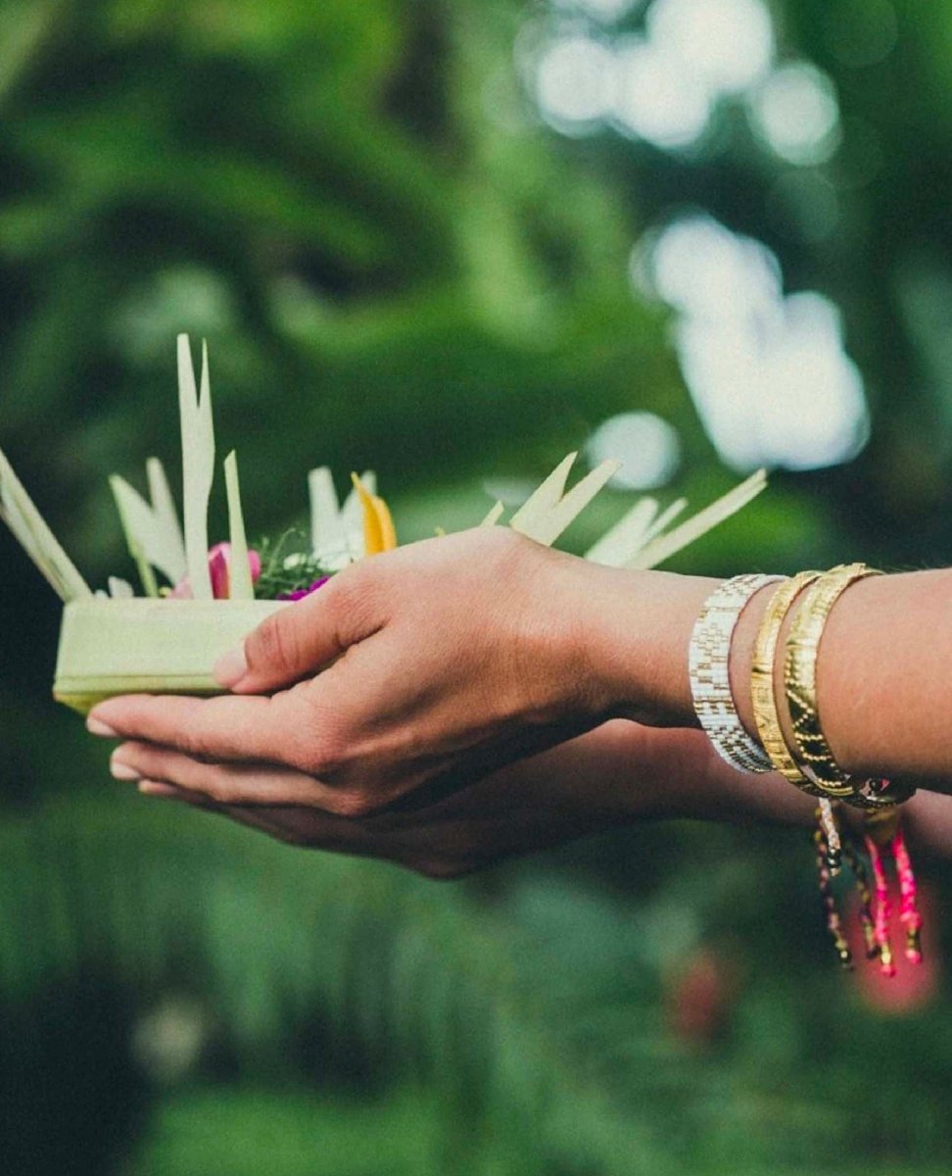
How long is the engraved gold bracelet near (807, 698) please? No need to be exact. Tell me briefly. The actual length of the engraved gold bracelet near (807, 698) is close to 7 cm.
